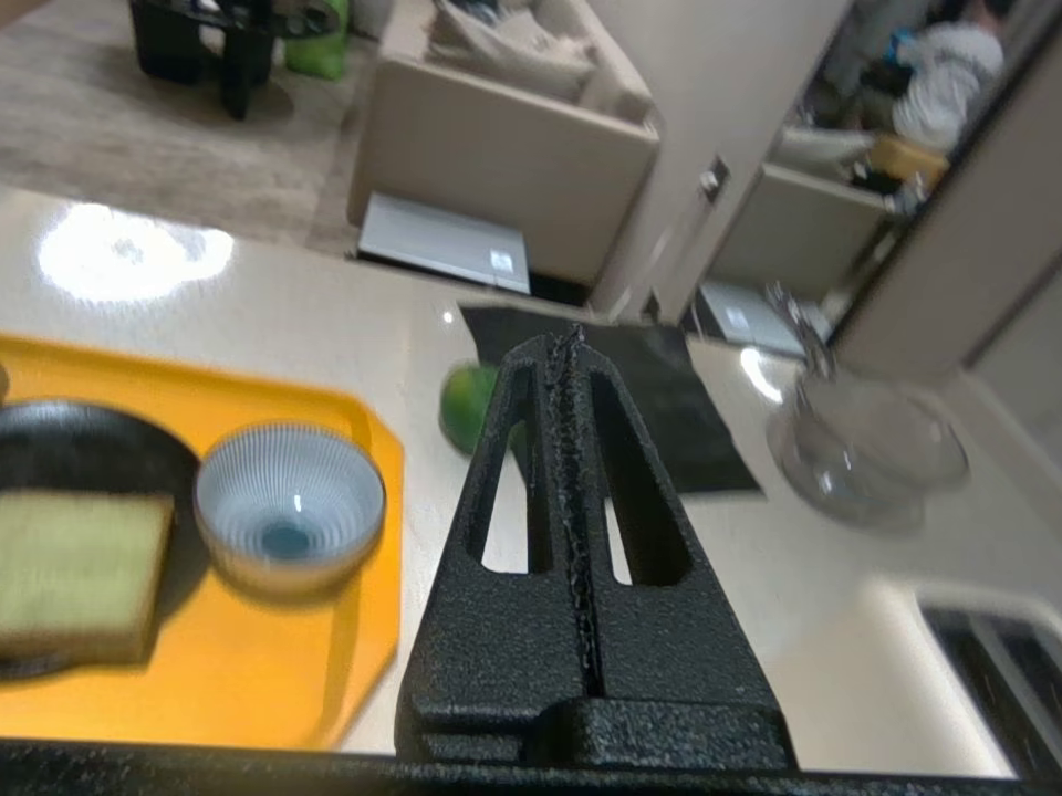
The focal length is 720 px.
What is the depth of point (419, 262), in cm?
192.6
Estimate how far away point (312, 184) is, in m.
2.684
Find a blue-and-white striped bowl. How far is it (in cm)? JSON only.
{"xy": [288, 479], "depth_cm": 48.2}
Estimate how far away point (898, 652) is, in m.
0.359
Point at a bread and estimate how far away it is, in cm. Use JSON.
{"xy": [18, 571], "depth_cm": 38.5}
